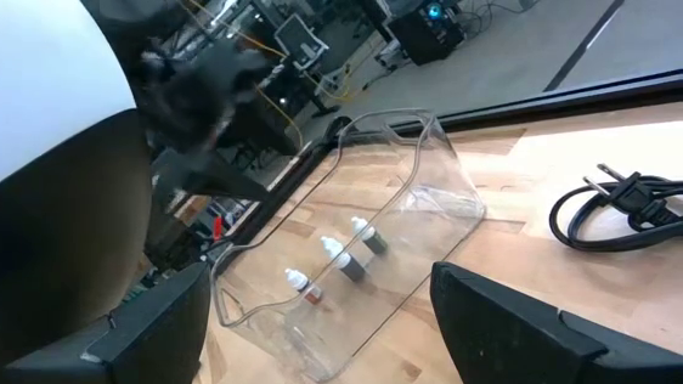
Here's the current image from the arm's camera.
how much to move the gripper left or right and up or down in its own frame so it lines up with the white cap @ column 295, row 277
left: 0.8 cm, down: 16.5 cm
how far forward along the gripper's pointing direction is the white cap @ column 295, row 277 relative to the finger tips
29.9 cm
